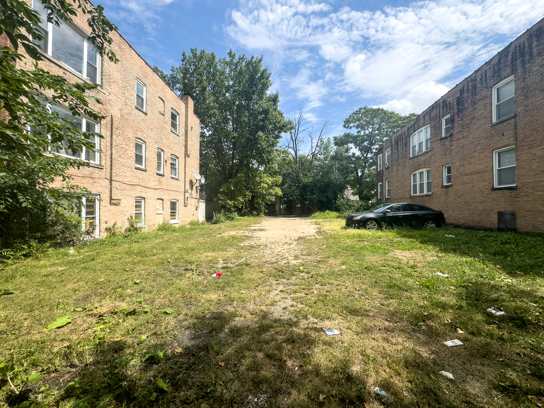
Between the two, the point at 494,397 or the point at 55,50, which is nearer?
the point at 494,397

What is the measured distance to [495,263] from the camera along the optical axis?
213 inches

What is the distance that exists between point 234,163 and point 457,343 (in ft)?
85.4

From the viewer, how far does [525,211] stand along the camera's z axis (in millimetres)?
9211

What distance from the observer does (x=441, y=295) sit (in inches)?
148

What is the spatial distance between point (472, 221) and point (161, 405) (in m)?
15.2

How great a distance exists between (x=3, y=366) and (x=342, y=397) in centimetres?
282

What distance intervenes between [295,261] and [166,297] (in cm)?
333

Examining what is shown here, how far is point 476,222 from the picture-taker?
38.3 feet

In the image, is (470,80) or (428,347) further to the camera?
(470,80)

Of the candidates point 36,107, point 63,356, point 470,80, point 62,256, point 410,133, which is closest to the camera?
point 63,356

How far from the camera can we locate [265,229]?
13.8m

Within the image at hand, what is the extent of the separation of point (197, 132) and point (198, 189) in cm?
472

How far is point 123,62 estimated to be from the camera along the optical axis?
10414 mm

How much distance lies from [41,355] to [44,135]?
524 centimetres

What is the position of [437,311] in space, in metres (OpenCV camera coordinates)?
(2.35, 1.52, 3.23)

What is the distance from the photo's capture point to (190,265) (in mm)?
5734

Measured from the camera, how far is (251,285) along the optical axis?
169 inches

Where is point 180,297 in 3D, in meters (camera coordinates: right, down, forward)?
(-1.52, 1.55, 3.78)

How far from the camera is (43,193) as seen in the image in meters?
5.88

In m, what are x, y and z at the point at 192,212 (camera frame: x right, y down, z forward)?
(-6.26, 0.67, 17.78)

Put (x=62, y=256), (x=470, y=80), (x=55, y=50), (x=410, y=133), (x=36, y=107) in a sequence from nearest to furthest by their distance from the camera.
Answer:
(x=36, y=107) → (x=62, y=256) → (x=55, y=50) → (x=470, y=80) → (x=410, y=133)

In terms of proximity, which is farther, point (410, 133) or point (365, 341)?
point (410, 133)
